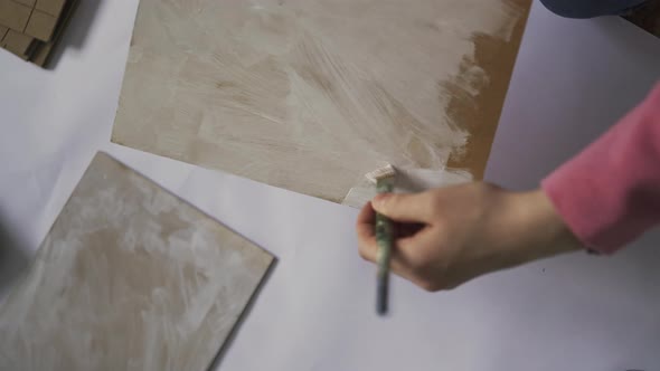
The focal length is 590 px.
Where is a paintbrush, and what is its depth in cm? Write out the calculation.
Position in the image: (383, 237)
Endpoints: (383, 314), (384, 167)
Apparent size = sqrt((384 - 383)^2 + (314 - 167)^2) = 147 px
Actual size ≈ 12.0 cm
Depth = focal length * actual size / apparent size = 590 * 12.0 / 147 = 48.2 cm
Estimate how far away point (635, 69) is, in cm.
68.8
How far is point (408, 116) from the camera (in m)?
0.572
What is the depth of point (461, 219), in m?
0.458
